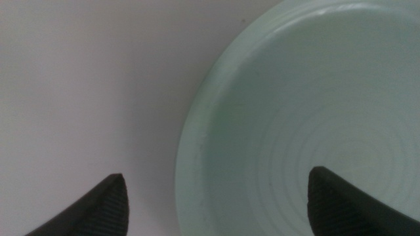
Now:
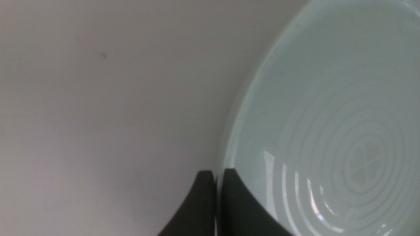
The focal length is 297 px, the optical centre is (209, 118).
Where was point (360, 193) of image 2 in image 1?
out of view
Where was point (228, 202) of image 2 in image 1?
on the gripper
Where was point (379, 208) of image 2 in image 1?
out of view
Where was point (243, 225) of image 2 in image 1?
on the gripper
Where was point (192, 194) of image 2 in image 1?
on the gripper
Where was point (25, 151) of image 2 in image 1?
out of view
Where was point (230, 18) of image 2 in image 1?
out of view
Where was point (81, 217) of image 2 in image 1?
out of view
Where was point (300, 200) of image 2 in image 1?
out of view
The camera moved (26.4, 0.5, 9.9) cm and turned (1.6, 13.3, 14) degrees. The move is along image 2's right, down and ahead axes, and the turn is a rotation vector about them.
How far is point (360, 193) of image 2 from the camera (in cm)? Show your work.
Match in image 1: out of view, so can't triangulate
Depth ~ 15.4 cm
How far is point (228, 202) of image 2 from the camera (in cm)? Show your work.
Match in image 1: it moves with the camera, so can't triangulate
Depth ~ 9.2 cm
